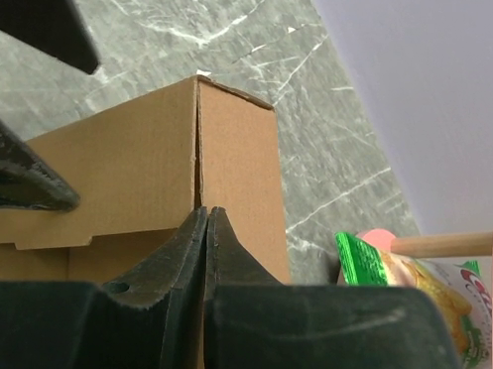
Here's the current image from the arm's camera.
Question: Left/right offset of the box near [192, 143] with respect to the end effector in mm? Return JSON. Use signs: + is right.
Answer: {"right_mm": -6}

